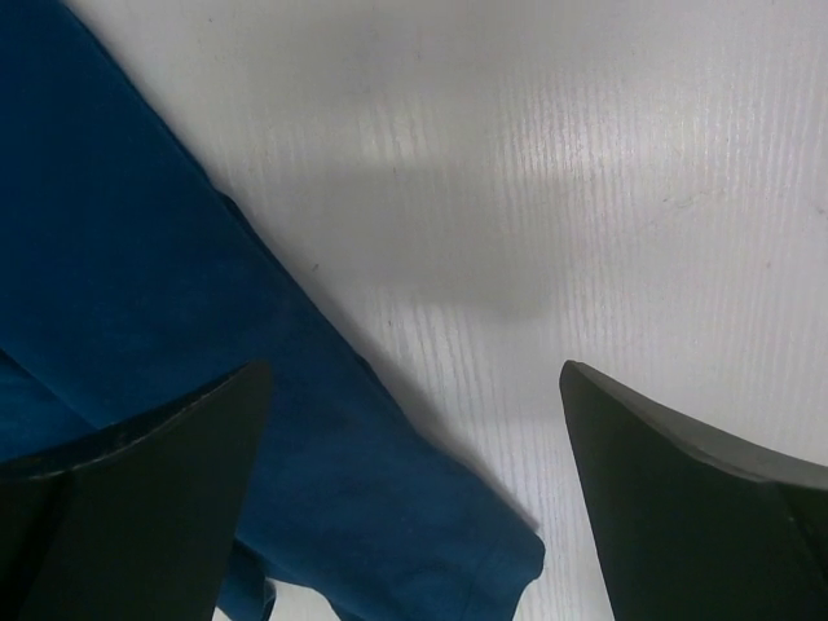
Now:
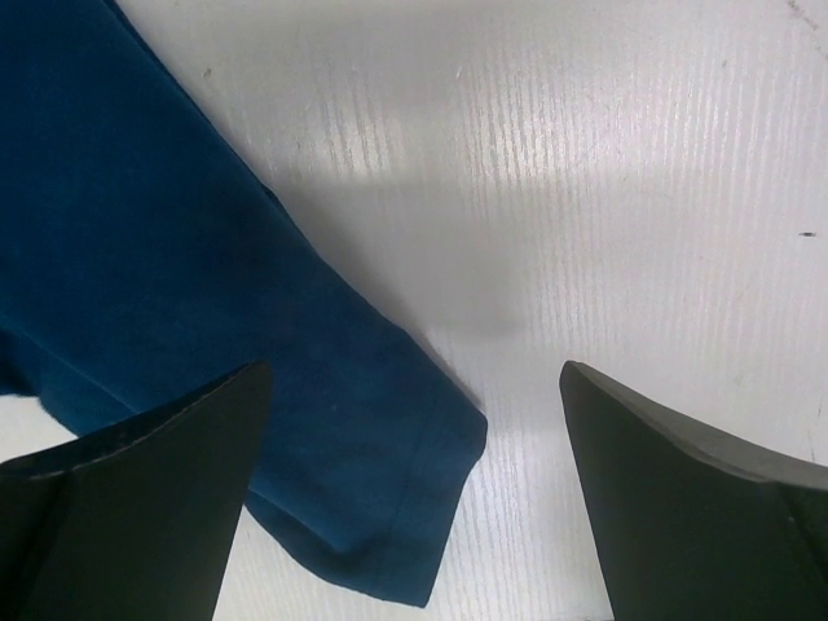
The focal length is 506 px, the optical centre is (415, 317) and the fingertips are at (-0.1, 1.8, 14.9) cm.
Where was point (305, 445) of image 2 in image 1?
[387, 565]
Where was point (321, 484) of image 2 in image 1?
[397, 595]
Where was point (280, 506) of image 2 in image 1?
[361, 613]
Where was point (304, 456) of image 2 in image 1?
[384, 571]
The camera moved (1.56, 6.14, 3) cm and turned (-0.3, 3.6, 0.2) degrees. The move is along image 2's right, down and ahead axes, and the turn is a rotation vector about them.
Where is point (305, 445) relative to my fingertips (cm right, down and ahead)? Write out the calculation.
Match in image 1: (387, 565)
Lens distortion: small
Corrected for the turn = (387, 565) rotated by (0.3, -3.6, -0.2) degrees = (356, 563)
Shift in y = 563 - 445 = 118 px
Pixels from centre = 563 - 317 = 246 px
Depth = (focal length × move down - pixels from centre × move ahead) / shift = (506 × 6.14 - 246 × 3) / 118 = (3106.84 - 738) / 118 = 2368.84 / 118 = 20.1 cm
Right of the camera = (x - centre x) × depth / focal length = (305 - 415) × 20.1 / 506 = -4.4 cm
Down from the camera = (y - centre y) × depth / focal length = (445 - 317) × 20.1 / 506 = 5.1 cm
From the fingertips = (right, down, depth) - fingertips = (-4.4, 5.1, 20.1) - (-0.1, 1.8, 14.9) = (-4.3, 3.3, 5.2) cm
Between the fingers? no
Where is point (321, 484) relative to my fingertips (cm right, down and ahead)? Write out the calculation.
Match in image 1: (397, 595)
Lens distortion: small
Corrected for the turn = (397, 595) rotated by (0.3, -3.6, -0.2) degrees = (366, 593)
Shift in y = 593 - 484 = 109 px
Pixels from centre = 593 - 317 = 276 px
Depth = (focal length × move down - pixels from centre × move ahead) / shift = (506 × 6.14 - 276 × 3) / 109 = (3106.84 - 828) / 109 = 2278.84 / 109 = 20.9 cm
Right of the camera = (x - centre x) × depth / focal length = (321 - 415) × 20.9 / 506 = -3.9 cm
Down from the camera = (y - centre y) × depth / focal length = (484 - 317) × 20.9 / 506 = 6.9 cm
From the fingertips = (right, down, depth) - fingertips = (-3.9, 6.9, 20.9) - (-0.1, 1.8, 14.9) = (-3.8, 5.1, 6.0) cm
Between the fingers? no
